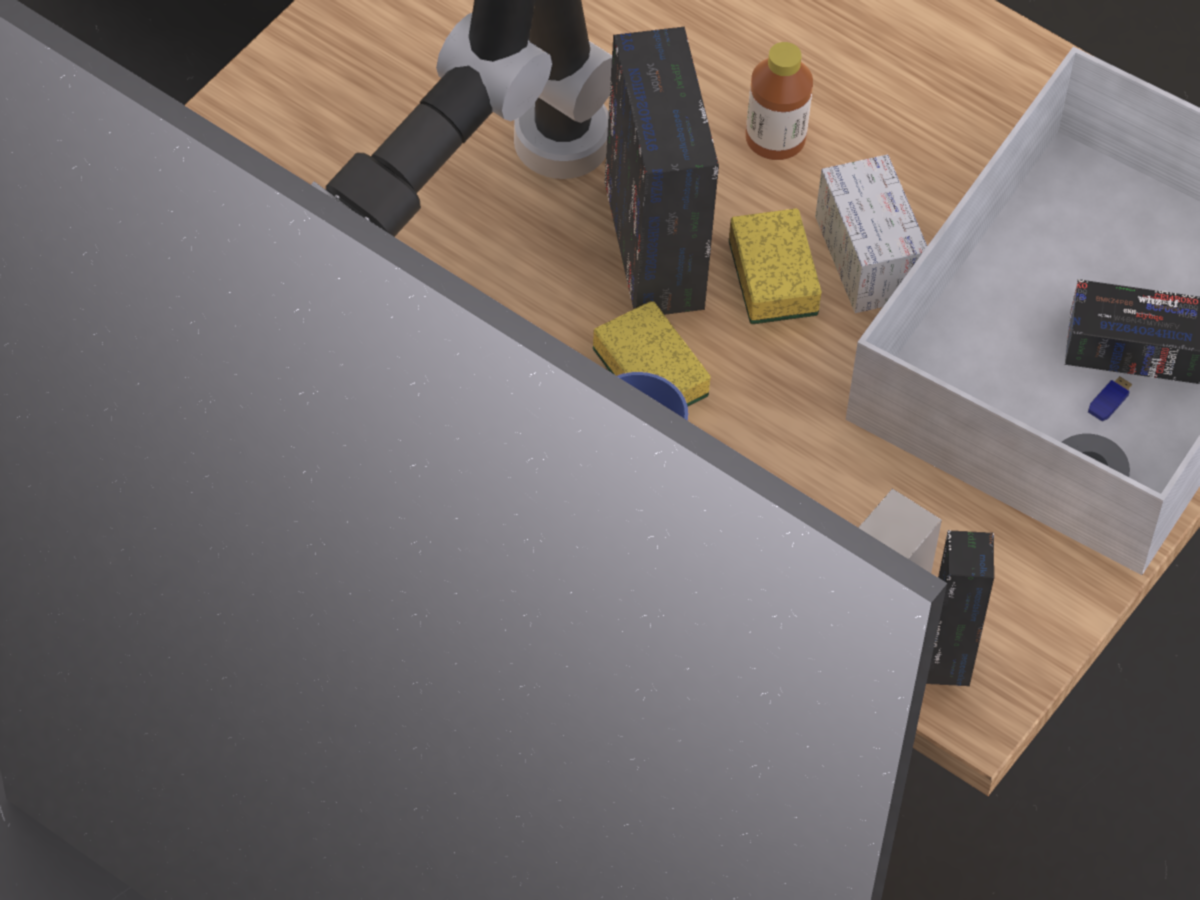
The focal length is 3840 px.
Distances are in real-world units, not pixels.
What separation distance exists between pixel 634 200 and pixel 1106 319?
17.28 inches

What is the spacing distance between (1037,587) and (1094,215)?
41.5cm

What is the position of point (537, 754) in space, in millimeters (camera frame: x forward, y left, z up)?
(3226, 53, -256)

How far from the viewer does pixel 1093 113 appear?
11.745ft

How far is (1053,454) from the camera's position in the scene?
329.9 centimetres

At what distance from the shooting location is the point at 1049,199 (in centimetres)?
358.2

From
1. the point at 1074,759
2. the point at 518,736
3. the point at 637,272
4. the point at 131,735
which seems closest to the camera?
the point at 518,736

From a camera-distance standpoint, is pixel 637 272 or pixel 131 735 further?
pixel 131 735

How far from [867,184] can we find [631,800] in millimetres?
659

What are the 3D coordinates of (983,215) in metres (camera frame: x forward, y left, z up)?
(3.516, -0.352, 0.215)

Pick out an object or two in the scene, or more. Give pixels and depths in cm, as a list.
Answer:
- bottle (779, 104): 353.2 cm

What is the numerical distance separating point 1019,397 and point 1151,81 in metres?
1.412

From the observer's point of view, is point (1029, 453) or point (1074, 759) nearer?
point (1029, 453)

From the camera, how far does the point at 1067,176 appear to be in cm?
359.8

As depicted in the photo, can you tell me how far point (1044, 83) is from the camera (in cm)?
366.4

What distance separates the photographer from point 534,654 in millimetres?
3098

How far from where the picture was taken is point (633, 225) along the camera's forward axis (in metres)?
3.428

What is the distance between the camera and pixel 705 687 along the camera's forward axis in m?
2.952
